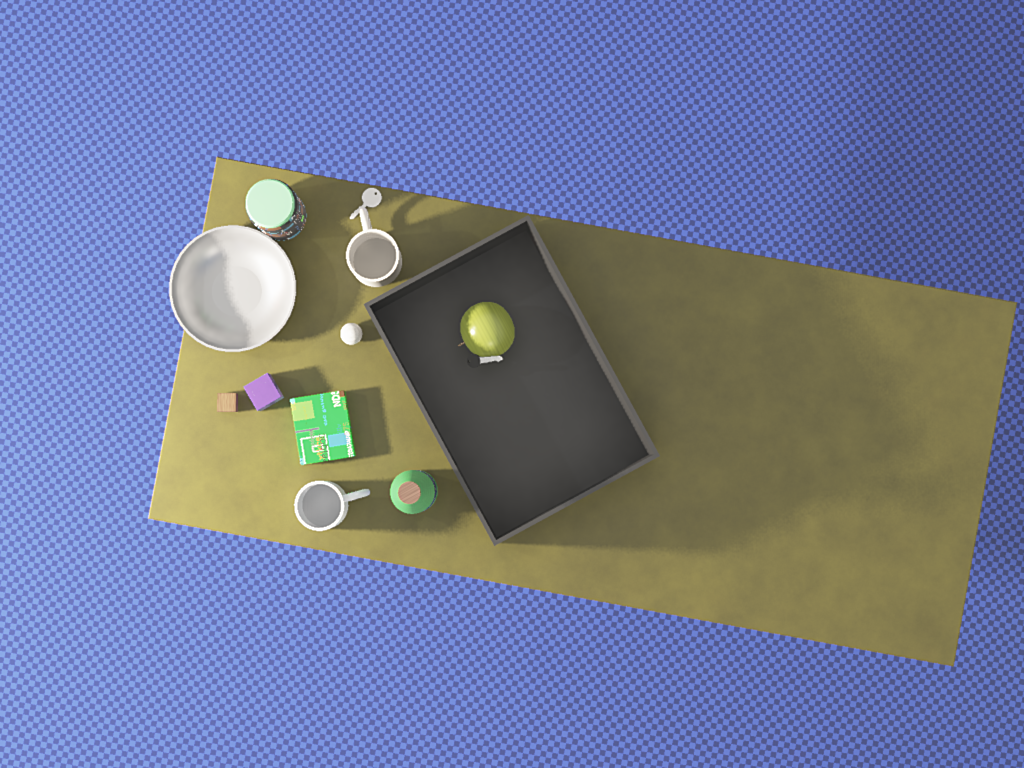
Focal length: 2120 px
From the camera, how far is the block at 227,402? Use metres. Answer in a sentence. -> Relative to the camera, the block at 227,402 sits at a depth of 3.02 meters.
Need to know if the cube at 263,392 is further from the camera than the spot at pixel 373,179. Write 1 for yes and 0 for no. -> 0
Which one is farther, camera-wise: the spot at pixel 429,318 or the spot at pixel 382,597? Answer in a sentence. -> Out of the spot at pixel 429,318 and the spot at pixel 382,597, the one further from the camera is the spot at pixel 382,597.
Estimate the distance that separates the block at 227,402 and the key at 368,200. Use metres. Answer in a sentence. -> As the crow flies, the block at 227,402 to the key at 368,200 is 0.35 meters.
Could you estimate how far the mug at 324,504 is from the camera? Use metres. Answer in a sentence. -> The range from the camera to the mug at 324,504 is 3.03 meters.
